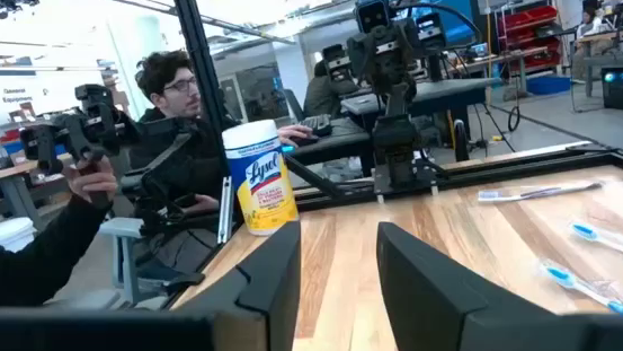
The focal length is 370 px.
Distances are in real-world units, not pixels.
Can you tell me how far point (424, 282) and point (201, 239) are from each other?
79.9 centimetres

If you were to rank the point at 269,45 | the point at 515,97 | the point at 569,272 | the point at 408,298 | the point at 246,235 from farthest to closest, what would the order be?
the point at 515,97
the point at 269,45
the point at 246,235
the point at 569,272
the point at 408,298

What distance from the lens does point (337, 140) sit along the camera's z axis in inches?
46.11

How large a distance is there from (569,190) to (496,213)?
13.5 centimetres

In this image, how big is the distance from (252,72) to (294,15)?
1075 millimetres

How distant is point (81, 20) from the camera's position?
14.043ft

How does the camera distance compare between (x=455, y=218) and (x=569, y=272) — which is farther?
(x=455, y=218)

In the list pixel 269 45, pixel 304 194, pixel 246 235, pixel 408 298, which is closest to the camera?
pixel 408 298

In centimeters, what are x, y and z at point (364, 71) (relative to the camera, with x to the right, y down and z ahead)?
(7.8, -15.4, 54.4)

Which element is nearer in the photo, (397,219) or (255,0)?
(397,219)

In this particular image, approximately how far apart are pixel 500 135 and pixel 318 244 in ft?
13.14

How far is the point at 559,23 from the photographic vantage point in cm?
544.7

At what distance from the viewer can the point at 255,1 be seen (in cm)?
534.5

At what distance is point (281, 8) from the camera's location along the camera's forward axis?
5387mm

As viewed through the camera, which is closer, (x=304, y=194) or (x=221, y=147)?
(x=221, y=147)

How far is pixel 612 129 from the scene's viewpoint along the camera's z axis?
3465 millimetres

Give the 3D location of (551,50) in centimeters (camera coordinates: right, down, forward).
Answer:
(361.8, -188.8, 553.7)

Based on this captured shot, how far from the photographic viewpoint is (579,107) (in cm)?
440.1

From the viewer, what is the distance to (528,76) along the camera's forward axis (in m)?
5.70

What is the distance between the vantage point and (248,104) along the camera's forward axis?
17.361ft

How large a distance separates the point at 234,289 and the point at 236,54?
18.446ft

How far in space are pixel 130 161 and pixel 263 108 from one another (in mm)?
4556

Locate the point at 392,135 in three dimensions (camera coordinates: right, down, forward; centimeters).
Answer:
(15.6, -7.6, 71.0)
